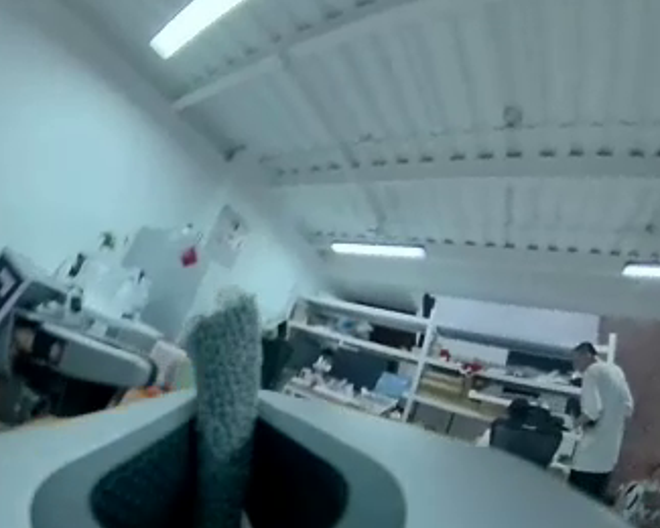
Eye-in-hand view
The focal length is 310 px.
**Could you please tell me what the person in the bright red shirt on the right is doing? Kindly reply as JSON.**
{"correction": "The person on the right is wearing a white shirt, not a bright red one.", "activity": "standing near the shelves"}

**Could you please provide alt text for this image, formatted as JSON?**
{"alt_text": "Tilted view of a cluttered indoor workspace with a textured grey object in the foreground, shelves behind it and a person standing at the right."}

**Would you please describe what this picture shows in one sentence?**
The picture shows a tilted, wide-angle view of a cluttered workshop or office with ceiling lights, white shelving and a person standing on the right, with a grey textured object upright in the foreground.

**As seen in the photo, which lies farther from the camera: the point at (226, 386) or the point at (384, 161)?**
My answer is the point at (384, 161).

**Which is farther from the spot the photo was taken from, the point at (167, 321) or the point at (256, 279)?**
The point at (256, 279) lies farther out.

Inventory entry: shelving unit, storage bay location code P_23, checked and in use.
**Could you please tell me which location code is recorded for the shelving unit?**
The recorded location code is P_23.

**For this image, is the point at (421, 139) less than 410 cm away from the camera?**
yep

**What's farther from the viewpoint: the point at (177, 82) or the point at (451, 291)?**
The point at (451, 291).

